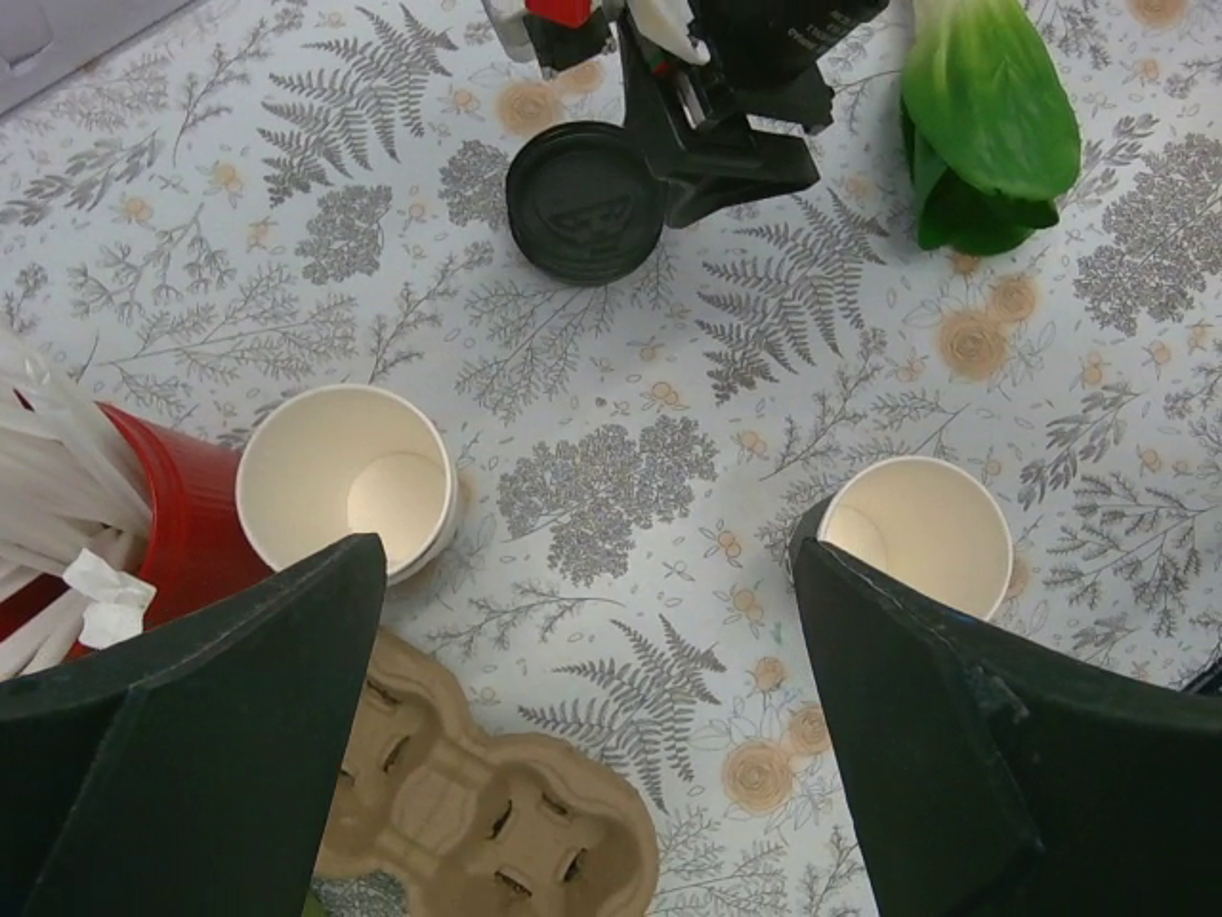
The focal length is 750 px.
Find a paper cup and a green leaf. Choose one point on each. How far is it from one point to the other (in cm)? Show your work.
Paper cup: at (913, 516), depth ≈ 38.4 cm
Green leaf: at (986, 100), depth ≈ 41.1 cm
Gap across the image ≈ 23.5 cm
Depth gap = 41.1 - 38.4 = 2.7 cm
Distance = √(gap across the image² + depth gap²) = √(23.5² + 2.7²) = 23.7 cm
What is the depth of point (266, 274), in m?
0.454
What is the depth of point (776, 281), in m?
0.463
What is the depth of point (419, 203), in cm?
46.3
